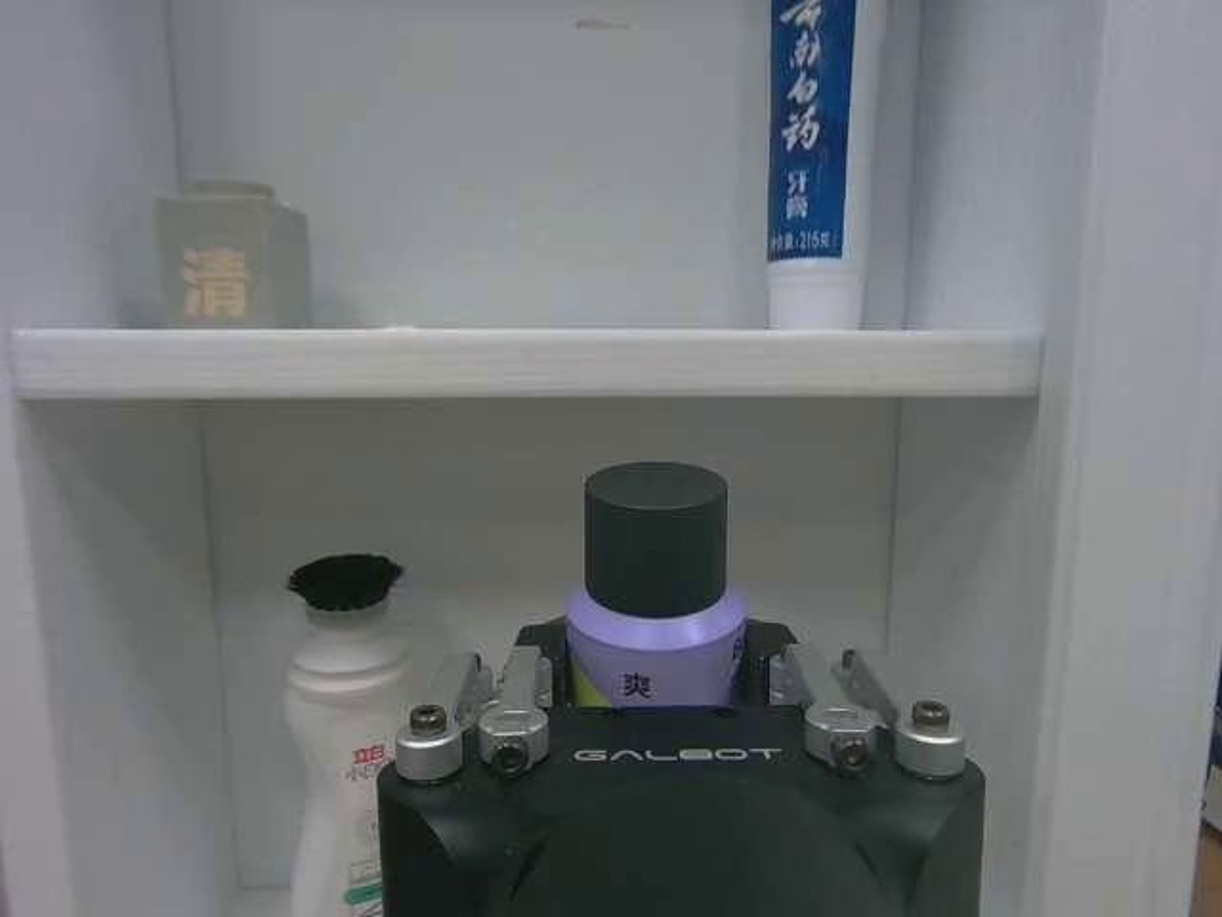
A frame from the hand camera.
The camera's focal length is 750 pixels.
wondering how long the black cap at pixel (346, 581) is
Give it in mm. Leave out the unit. 35
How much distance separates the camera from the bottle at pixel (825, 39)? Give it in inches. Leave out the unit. 9.6
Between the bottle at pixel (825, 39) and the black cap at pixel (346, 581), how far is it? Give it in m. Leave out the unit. 0.239
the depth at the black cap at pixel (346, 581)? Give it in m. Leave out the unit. 0.252
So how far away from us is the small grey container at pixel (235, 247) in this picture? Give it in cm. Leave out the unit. 22.0
